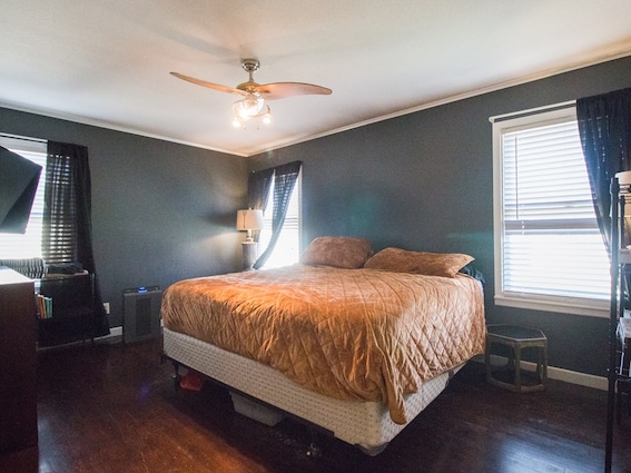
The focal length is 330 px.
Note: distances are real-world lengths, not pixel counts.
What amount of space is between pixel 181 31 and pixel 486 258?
2991mm

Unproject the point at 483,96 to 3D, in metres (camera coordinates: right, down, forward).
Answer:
(1.56, -1.30, 3.03)

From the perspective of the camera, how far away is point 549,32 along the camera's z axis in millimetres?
2171

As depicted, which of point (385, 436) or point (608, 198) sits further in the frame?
point (608, 198)

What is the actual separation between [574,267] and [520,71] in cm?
165

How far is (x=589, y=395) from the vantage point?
235 cm

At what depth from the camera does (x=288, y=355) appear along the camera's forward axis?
5.71 ft

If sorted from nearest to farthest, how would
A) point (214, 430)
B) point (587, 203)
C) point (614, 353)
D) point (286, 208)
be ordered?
point (614, 353) < point (214, 430) < point (587, 203) < point (286, 208)

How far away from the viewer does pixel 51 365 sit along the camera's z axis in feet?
10.3

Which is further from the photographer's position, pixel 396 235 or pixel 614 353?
pixel 396 235

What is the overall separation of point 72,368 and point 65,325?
0.78 metres

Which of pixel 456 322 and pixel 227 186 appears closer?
pixel 456 322

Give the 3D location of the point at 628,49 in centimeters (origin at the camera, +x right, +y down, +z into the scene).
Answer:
(225, -134, 233)

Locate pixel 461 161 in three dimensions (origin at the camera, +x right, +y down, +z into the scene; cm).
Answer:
(141, -72, 316)

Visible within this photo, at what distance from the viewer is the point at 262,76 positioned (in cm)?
278

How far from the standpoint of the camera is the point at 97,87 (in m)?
3.01

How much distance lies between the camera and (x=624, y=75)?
237 centimetres

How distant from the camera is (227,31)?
2.16m

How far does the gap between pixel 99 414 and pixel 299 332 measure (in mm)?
1631

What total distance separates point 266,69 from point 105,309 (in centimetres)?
323

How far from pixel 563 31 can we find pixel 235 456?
3.30m

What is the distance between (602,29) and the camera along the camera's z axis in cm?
214

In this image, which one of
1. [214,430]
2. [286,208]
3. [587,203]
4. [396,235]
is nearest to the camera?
[214,430]
